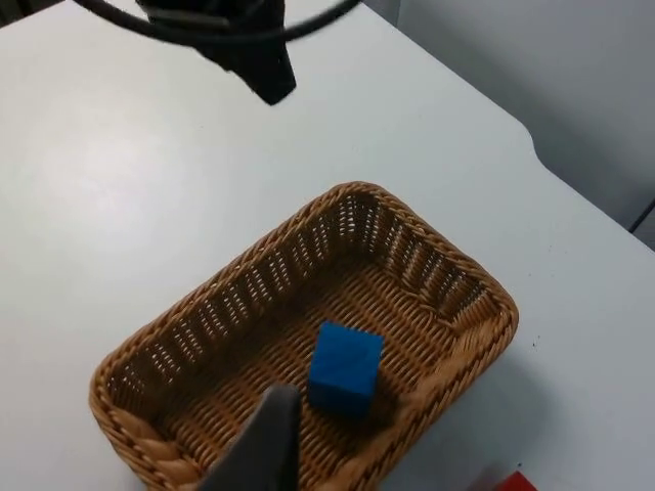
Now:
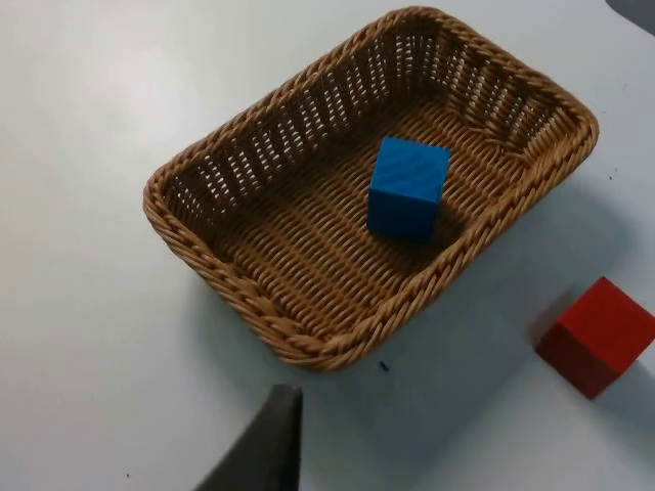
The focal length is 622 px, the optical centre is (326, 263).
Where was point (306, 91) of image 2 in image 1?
[252, 267]
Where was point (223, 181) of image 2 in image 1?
[170, 357]
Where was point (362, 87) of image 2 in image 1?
[307, 253]
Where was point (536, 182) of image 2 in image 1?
[460, 374]
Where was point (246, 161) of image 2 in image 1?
[192, 336]
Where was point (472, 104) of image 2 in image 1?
[408, 272]
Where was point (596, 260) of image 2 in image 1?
[518, 432]
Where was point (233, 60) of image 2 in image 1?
[186, 211]
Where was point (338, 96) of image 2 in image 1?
[283, 266]
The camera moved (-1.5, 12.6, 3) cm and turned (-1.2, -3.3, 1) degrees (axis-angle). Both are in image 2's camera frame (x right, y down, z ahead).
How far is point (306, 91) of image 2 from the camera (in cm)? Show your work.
In image 1: (252, 267)
Lens distortion: small
Corrected for the turn = (252, 267) rotated by (1.2, 3.3, -1) degrees = (288, 255)
Shift in y = 255 - 91 = 164 px
Pixels from centre = 255 - 263 = -8 px
Depth = (focal length · move down - pixels from centre · move ahead) / shift = (622 · 12.6 - (-8) · 3) / 164 = (7837.2 - (-24)) / 164 = 7861.2 / 164 = 47.9 cm
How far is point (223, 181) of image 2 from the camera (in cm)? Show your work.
In image 1: (170, 357)
Lens distortion: small
Corrected for the turn = (170, 357) rotated by (1.2, 3.3, -1) degrees = (209, 345)
Shift in y = 345 - 181 = 164 px
Pixels from centre = 345 - 263 = 82 px
Depth = (focal length · move down - pixels from centre · move ahead) / shift = (622 · 12.6 - 82 · 3) / 164 = (7837.2 - 246) / 164 = 7591.2 / 164 = 46.3 cm
